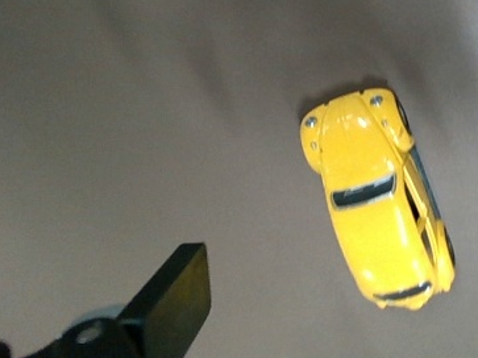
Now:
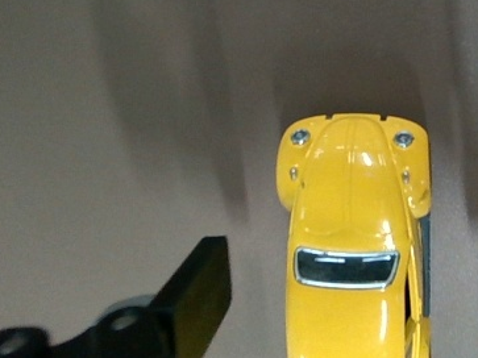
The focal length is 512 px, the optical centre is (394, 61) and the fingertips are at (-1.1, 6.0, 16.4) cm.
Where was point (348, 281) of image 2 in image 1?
[366, 199]
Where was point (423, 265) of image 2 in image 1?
[423, 184]
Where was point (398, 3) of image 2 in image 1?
[348, 14]
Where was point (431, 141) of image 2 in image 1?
[396, 97]
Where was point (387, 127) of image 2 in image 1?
[365, 97]
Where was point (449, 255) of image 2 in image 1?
[436, 171]
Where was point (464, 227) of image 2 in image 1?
[437, 149]
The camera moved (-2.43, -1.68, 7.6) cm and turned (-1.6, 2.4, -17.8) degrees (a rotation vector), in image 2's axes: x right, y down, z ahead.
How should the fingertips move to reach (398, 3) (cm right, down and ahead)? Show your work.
Match in image 1: (348, 14)
Lens distortion: small
With the camera's turn undone = (348, 14) rotated by (1.6, -2.4, 17.8) degrees = (345, -16)
Shift in x = 345 - 398 = -53 px
Pixels from centre = 345 - 394 = -49 px
Depth = (focal length * move right - pixels from centre * move ahead) / shift = (512 * (-2.43) - (-49) * 7.6) / (-53) = (-1244.16 - (-372.4)) / (-53) = -871.76 / (-53) = 16.4 cm
Right of the camera = (x - centre x) * depth / focal length = (398 - 394) * 16.4 / 512 = 0.1 cm
Down from the camera = (y - centre y) * depth / focal length = (3 - 61) * 16.4 / 512 = -1.9 cm
From the fingertips = (right, down, depth) - fingertips = (0.1, -1.9, 16.4) - (-1.1, 6.0, 16.4) = (1.2, -7.9, 0.0) cm
Is that point where the fingertips would close? no
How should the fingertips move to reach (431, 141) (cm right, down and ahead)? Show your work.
Match in image 1: (396, 97)
Lens distortion: small
With the camera's turn undone = (396, 97) rotated by (1.6, -2.4, 17.8) degrees = (366, 78)
Shift in x = 366 - 431 = -65 px
Pixels from centre = 366 - 394 = -28 px
Depth = (focal length * move right - pixels from centre * move ahead) / shift = (512 * (-2.43) - (-28) * 7.6) / (-65) = (-1244.16 - (-212.8)) / (-65) = -1031.36 / (-65) = 15.9 cm
Right of the camera = (x - centre x) * depth / focal length = (431 - 394) * 15.9 / 512 = 1.1 cm
Down from the camera = (y - centre y) * depth / focal length = (141 - 61) * 15.9 / 512 = 2.5 cm
From the fingertips = (right, down, depth) - fingertips = (1.1, 2.5, 15.9) - (-1.1, 6.0, 16.4) = (2.2, -3.5, -0.5) cm
Is that point where the fingertips would close? no
